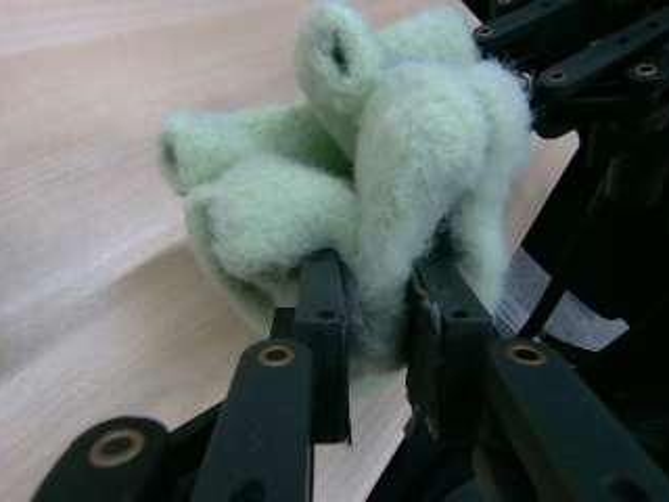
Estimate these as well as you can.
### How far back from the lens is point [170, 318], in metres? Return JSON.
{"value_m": 0.140}

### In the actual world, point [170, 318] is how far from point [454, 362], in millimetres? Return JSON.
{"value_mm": 100}

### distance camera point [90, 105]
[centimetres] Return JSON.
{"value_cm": 16.1}

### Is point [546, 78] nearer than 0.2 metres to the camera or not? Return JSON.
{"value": true}

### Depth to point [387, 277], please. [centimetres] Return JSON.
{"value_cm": 8.8}

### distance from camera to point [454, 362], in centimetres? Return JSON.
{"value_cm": 6.8}

